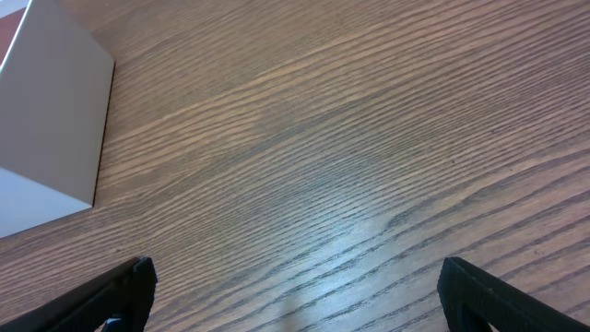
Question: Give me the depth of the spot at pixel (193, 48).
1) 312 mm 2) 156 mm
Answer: 1

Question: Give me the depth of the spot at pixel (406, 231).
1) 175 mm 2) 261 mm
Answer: 1

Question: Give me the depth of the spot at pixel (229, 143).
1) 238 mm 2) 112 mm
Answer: 1

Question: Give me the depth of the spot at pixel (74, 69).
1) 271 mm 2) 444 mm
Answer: 1

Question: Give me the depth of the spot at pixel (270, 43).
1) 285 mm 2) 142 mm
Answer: 1

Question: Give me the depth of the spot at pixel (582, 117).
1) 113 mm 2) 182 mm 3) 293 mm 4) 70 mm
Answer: 2

